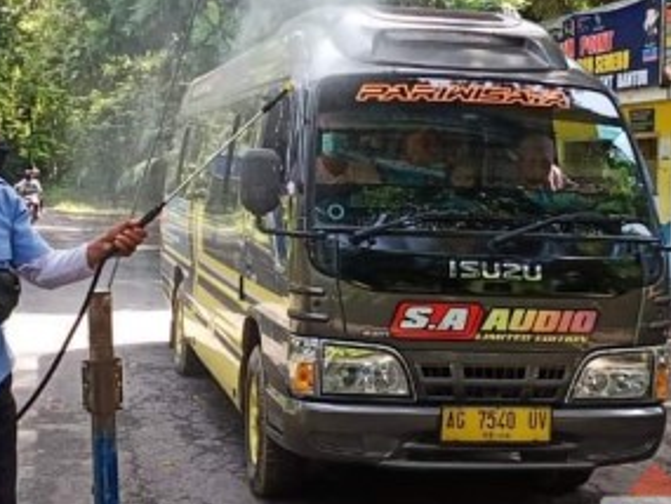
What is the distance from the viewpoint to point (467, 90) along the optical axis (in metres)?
5.59

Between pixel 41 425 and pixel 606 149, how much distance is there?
4.02 meters

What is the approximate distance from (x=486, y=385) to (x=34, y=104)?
121 feet

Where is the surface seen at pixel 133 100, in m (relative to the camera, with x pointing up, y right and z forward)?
(4.50, -6.00, 33.93)

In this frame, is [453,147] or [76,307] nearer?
[453,147]

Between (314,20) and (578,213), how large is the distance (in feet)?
6.15

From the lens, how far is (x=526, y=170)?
18.4 ft

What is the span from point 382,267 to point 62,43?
2937 centimetres

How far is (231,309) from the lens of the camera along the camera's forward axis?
667 centimetres

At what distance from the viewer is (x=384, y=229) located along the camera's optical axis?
5.09 metres

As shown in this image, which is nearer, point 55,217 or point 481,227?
point 481,227

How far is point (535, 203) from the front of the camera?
17.9 ft

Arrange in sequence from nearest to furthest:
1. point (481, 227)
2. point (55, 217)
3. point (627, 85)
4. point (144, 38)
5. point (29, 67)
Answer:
point (481, 227)
point (627, 85)
point (144, 38)
point (55, 217)
point (29, 67)

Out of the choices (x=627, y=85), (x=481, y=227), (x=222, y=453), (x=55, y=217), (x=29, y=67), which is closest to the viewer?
(x=481, y=227)

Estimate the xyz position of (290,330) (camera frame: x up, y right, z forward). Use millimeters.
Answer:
(-349, -202, 5184)

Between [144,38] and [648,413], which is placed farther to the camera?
[144,38]

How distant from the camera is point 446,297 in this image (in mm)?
5055

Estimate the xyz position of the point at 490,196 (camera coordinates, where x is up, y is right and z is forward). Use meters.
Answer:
(0.26, 0.72, 5.45)

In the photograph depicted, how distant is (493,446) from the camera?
204 inches

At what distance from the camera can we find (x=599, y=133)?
579cm

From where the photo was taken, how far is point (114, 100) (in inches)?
1383

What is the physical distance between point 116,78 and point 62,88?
620cm

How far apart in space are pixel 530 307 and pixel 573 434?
614 mm
